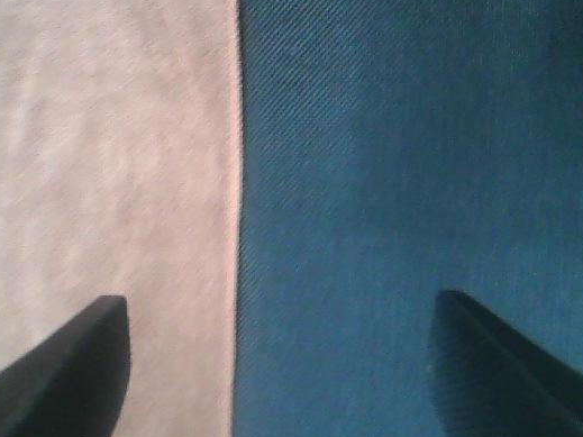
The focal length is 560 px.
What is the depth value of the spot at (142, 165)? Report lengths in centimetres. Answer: 22.0
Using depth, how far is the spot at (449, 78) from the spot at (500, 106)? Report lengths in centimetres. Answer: 1.9
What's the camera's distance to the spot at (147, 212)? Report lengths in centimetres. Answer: 22.4
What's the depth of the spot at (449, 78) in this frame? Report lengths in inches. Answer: 7.6
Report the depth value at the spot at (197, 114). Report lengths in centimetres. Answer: 21.2
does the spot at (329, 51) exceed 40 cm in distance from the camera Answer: No.
